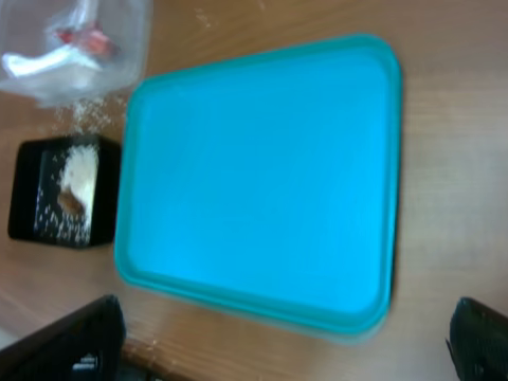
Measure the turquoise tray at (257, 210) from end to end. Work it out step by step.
Physical span ≈ 31.6 cm
Edges: (249, 312), (269, 52)
Span in the image = √((269 − 249)² + (312 − 52)²) = 261 px
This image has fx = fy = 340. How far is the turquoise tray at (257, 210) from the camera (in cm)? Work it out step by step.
Distance from the camera = focal length × physical span ÷ span in the image = 340 × 31.6 ÷ 261 = 41.2 cm
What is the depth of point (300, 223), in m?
0.387
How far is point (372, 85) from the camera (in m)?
0.363
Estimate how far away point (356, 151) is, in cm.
36.4
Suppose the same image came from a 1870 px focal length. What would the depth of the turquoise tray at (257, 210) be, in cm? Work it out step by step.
Distance from the camera = focal length × physical span ÷ span in the image = 1870 × 31.6 ÷ 261 = 226.4 cm
